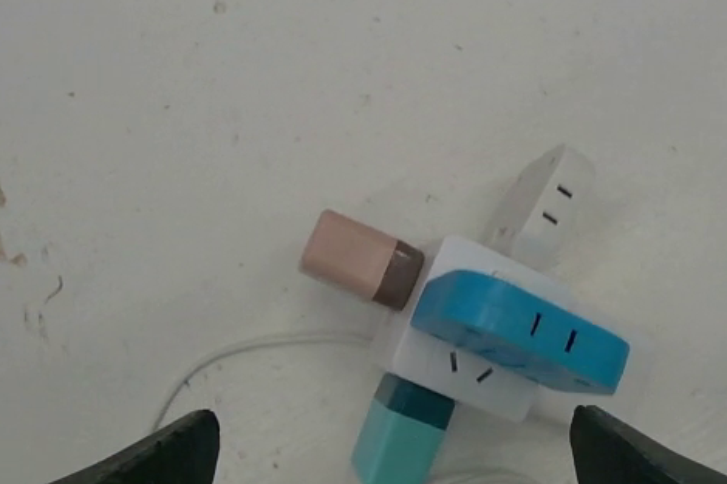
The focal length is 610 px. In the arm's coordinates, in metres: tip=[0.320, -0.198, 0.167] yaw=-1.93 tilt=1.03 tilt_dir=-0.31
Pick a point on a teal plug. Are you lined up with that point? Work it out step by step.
Teal plug: pixel (407, 421)
Going straight down, the gripper lands at: (423, 423)
Gap right in the image ~ -0.006 m
Gap up in the image ~ 0.001 m
Image right, in the arm's axes = (cos(yaw), sin(yaw)) = (cos(-1.93), sin(-1.93)) = (-0.352, -0.936)
Image up, in the arm's axes = (-sin(yaw), cos(yaw)) = (0.936, -0.352)
Move = gap right * image right + gap up * image up = -0.006 * (-0.352, -0.936) + 0.001 * (0.936, -0.352) = (0.003, 0.005) m
Goal = tip + move = (0.320, -0.198) + (0.003, 0.005) = (0.323, -0.193) m
Length of the move = sqrt(0.003**2 + 0.005**2) = 0.006 m
Lined up (within 0.02 m)? 0.006 < 0.02, so yes
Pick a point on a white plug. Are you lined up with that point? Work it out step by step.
White plug: pixel (531, 223)
Going straight down, the gripper lands at: (423, 423)
Gap right in the image ~ 0.043 m
Gap up in the image ~ 0.078 m
Image right, in the arm's axes = (cos(yaw), sin(yaw)) = (cos(-1.93), sin(-1.93)) = (-0.352, -0.936)
Image up, in the arm's axes = (-sin(yaw), cos(yaw)) = (0.936, -0.352)
Move = gap right * image right + gap up * image up = 0.043 * (-0.352, -0.936) + 0.078 * (0.936, -0.352) = (0.058, -0.068) m
Goal = tip + move = (0.320, -0.198) + (0.058, -0.068) = (0.378, -0.266) m
Length of the move = sqrt(0.058**2 + (-0.068)**2) = 0.089 m
Lined up (within 0.02 m)? 0.089 >= 0.02, so no
